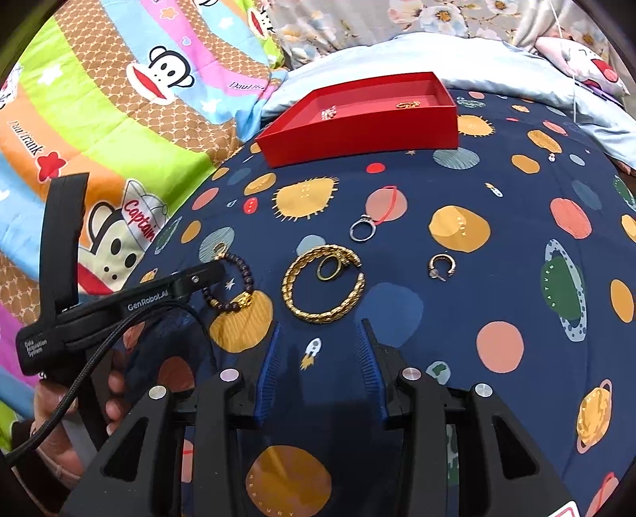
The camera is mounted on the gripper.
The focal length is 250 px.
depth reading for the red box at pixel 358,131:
23.3 cm
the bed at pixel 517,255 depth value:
12.7 cm
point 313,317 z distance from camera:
15.2 cm
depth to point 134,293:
10.8 cm
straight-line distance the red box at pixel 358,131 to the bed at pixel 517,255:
19.6 cm
